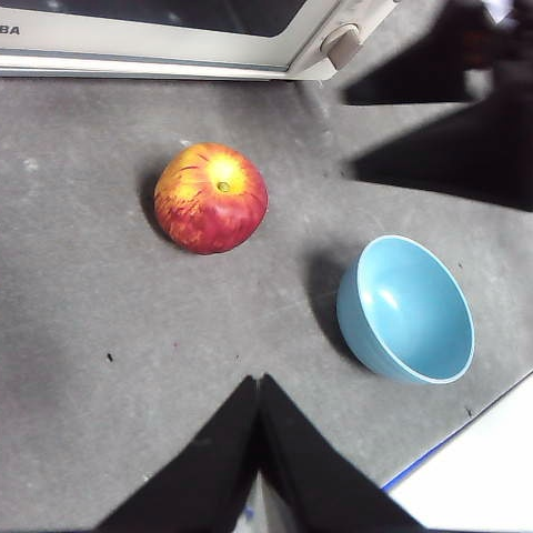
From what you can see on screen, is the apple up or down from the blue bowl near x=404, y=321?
up
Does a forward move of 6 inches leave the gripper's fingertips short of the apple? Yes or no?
Yes.
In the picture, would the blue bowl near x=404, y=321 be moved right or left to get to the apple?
left
